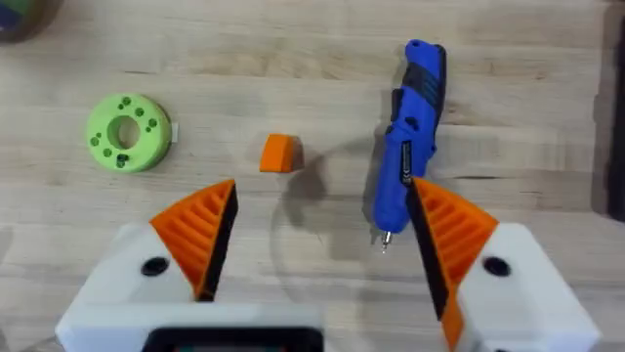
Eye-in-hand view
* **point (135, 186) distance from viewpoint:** 41.6 centimeters
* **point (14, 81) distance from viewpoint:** 42.2 centimeters
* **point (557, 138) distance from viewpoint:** 40.1 centimeters
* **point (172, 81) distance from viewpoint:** 41.5 centimeters
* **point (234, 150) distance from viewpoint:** 41.2 centimeters
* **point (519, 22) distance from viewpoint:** 40.4 centimeters
